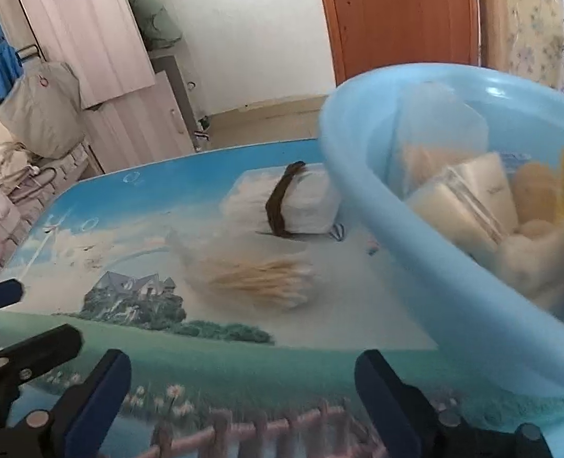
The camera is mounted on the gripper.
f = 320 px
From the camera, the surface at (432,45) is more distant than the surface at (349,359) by 134.6 cm.
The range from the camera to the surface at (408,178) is 17.6 cm.
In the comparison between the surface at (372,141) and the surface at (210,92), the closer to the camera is the surface at (372,141).
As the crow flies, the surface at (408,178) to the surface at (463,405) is 12.6 cm.
